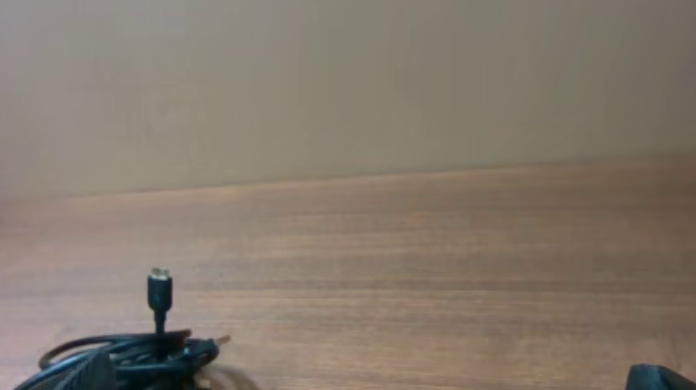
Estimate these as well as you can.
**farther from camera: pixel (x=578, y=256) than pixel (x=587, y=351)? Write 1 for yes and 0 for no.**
1

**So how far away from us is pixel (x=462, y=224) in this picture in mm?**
511 millimetres

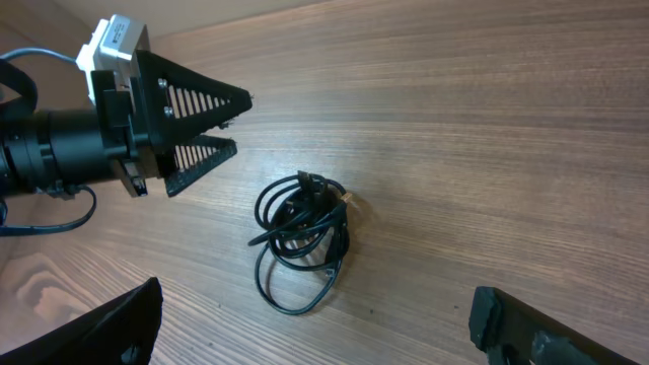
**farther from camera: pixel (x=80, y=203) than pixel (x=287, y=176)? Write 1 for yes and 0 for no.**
1

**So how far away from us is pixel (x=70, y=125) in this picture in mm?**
219 millimetres

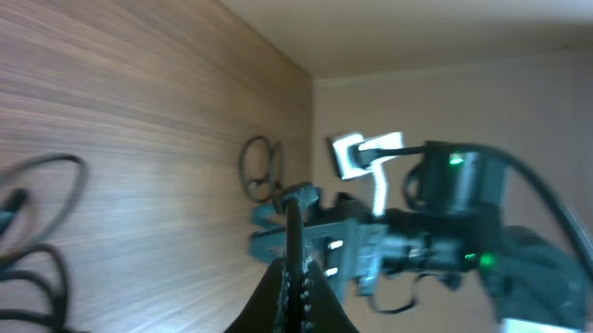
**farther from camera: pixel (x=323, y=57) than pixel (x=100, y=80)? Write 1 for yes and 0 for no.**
1

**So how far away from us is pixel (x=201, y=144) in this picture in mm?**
488 millimetres

